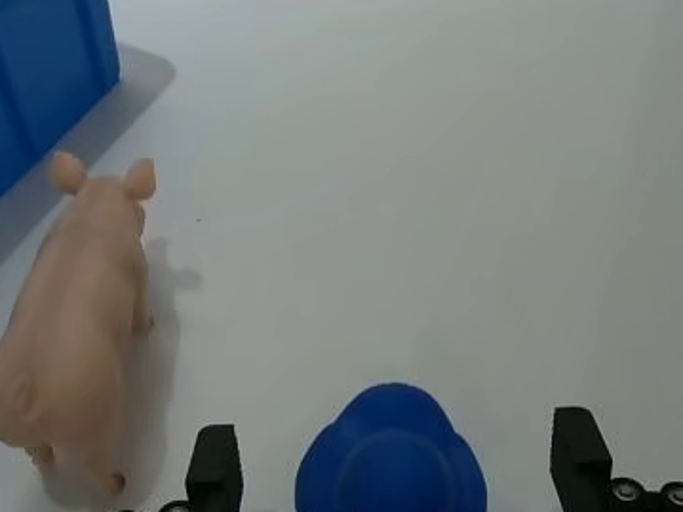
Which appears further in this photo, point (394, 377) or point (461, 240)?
point (461, 240)

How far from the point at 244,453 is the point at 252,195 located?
10.5 centimetres

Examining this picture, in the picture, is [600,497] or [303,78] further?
[303,78]

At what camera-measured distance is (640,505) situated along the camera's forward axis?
0.14m

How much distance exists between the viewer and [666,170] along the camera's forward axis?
0.974 ft

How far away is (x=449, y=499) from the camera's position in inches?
6.66

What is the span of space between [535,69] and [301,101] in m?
0.11

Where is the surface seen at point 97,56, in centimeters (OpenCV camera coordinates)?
(-9.5, -7.8, 29.6)

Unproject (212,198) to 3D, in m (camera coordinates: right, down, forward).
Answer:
(-0.047, -0.021, 0.278)

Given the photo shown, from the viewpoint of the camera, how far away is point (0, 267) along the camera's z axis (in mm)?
251

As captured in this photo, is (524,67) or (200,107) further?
(524,67)

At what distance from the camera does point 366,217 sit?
0.27m

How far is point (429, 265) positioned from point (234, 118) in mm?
107

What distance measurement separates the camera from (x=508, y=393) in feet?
0.74

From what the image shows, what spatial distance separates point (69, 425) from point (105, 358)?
0.02 m

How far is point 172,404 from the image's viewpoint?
220mm

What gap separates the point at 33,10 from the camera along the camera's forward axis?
252 mm
